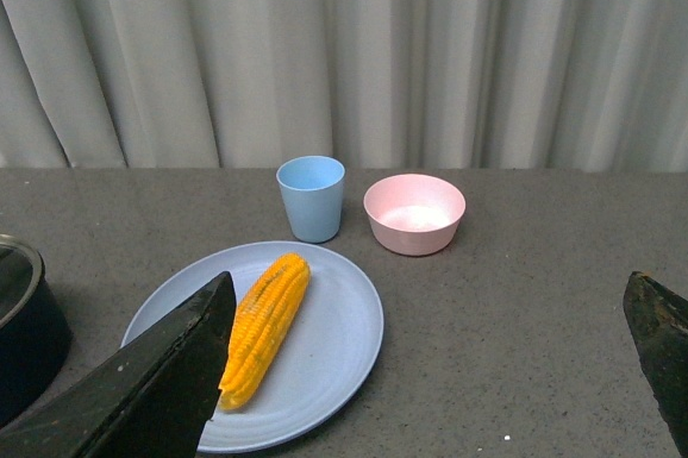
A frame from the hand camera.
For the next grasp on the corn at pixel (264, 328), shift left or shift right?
left

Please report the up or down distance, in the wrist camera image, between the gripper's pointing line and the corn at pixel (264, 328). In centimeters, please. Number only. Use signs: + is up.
-23.4

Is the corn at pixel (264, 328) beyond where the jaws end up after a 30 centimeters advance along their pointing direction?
no

